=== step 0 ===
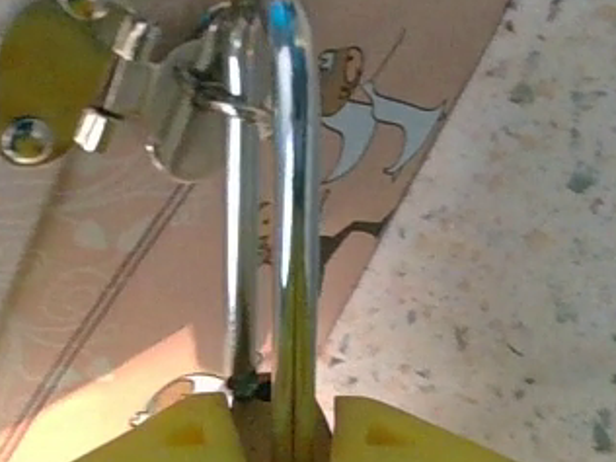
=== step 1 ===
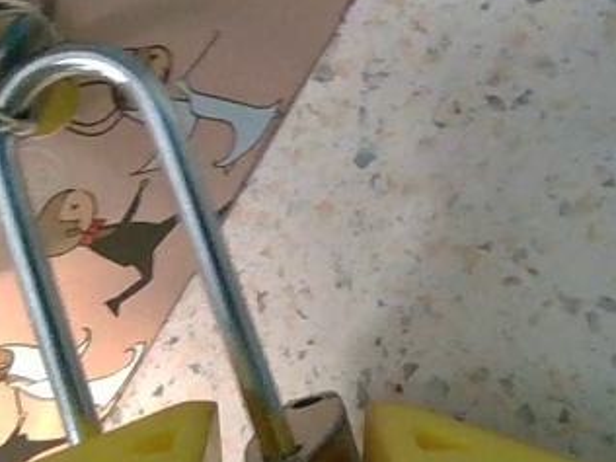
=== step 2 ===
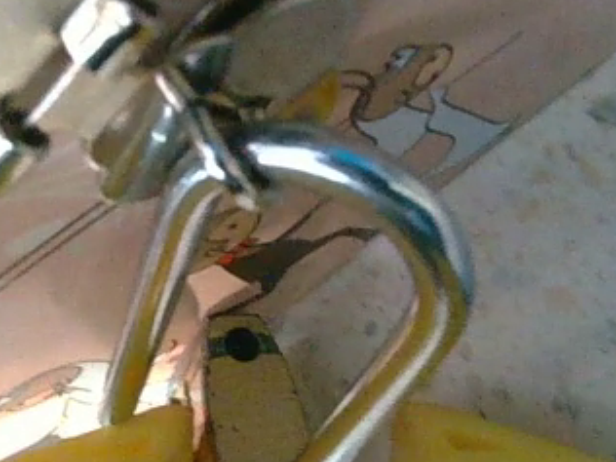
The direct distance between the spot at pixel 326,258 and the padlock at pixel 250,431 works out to 1.0 in.
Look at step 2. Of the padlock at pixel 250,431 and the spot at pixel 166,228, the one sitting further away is the padlock at pixel 250,431.
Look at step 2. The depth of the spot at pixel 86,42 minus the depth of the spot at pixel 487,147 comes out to -2.3 in.
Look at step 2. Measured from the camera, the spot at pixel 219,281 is 3.7 in away.
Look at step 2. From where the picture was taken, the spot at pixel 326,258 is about 4.1 in away.
